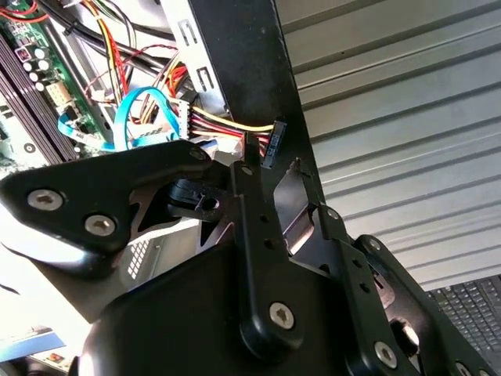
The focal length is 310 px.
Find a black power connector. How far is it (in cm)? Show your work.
Location: (268, 146)
Endpoints: (266, 167), (282, 121)
Size in the image = √((282 - 266)² + (167 - 121)²) = 49 px
True size ≈ 2.4 cm
Distance = focal length × true size / size in the image = 310 × 2.4 / 49 = 15.2 cm
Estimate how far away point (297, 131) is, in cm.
16.1
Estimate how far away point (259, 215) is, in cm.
9.1
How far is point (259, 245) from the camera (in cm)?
8.1
